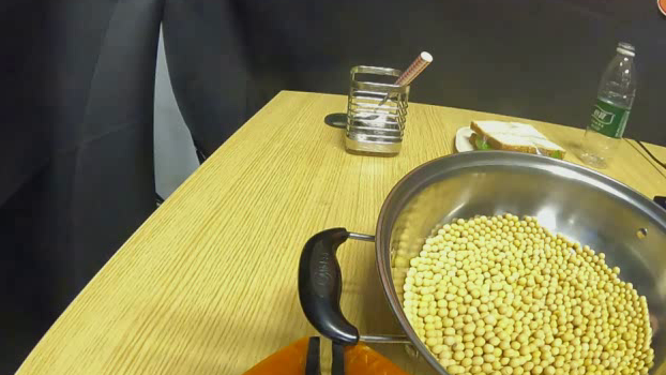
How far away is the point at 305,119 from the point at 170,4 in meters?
0.460

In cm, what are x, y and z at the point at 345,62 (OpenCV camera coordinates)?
(2.8, -30.5, 69.3)

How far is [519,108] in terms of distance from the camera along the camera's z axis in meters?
0.661

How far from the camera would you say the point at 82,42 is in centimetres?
44.1

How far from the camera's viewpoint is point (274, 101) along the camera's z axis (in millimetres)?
573

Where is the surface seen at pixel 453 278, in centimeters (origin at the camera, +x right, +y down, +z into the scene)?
(8.8, 7.6, 23.3)

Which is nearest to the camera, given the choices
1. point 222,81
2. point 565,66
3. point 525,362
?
point 525,362

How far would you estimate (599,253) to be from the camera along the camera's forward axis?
24.8 centimetres

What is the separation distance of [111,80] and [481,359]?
2.345 ft

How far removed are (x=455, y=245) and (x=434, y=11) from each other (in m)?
0.561

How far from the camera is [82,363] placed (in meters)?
0.141

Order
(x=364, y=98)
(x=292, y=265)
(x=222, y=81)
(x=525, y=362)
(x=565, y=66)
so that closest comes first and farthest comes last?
1. (x=525, y=362)
2. (x=292, y=265)
3. (x=364, y=98)
4. (x=565, y=66)
5. (x=222, y=81)

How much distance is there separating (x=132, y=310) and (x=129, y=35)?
0.608 meters

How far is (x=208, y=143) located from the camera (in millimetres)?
819

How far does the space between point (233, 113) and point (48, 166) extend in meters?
0.470

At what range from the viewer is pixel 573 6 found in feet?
1.551

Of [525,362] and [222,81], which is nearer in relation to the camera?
[525,362]

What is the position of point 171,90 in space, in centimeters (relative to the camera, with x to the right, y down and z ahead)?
(-38.7, -26.1, 72.7)

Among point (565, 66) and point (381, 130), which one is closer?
point (381, 130)

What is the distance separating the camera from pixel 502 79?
2.080 ft

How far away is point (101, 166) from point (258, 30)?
474 mm

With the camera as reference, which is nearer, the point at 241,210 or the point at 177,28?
the point at 241,210

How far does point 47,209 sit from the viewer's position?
455 millimetres
